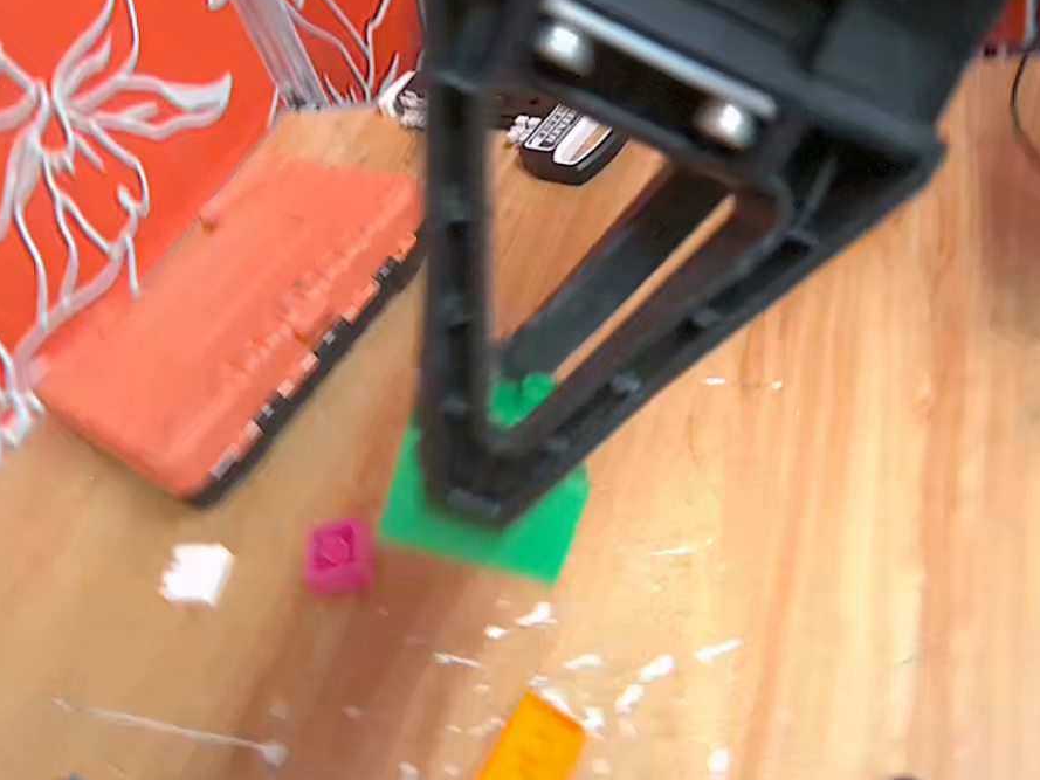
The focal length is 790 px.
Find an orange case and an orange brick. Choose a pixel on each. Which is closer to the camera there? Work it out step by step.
Orange case: pixel (171, 374), depth ≈ 51.6 cm
Orange brick: pixel (537, 750), depth ≈ 34.7 cm
Comparison: 34.7 < 51.6
Answer: orange brick
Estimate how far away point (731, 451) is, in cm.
41.3
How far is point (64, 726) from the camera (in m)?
0.439
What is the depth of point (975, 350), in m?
0.405
